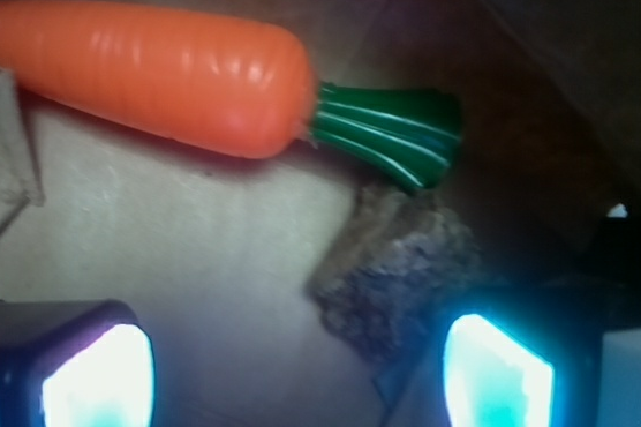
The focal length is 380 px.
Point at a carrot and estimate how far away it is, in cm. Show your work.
Pixel: (221, 83)
Edges: (182, 141), (207, 14)
Apparent size = sqrt((207 - 182)^2 + (141 - 14)^2) = 129 px
Real size: about 2.6 cm
Depth = focal length * real size / apparent size = 380 * 2.6 / 129 = 7.7 cm
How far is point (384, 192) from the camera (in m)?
0.084
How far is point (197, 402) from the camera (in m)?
0.082
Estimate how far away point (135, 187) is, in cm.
8.9
